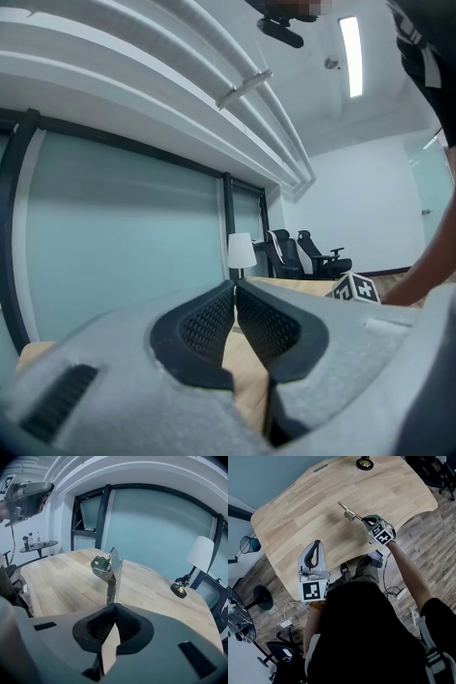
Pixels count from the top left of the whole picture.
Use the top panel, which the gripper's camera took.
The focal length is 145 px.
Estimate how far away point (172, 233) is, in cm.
105.3
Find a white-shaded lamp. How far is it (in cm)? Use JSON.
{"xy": [241, 251], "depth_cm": 72.0}
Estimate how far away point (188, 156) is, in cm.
114.0
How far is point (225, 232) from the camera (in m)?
1.468
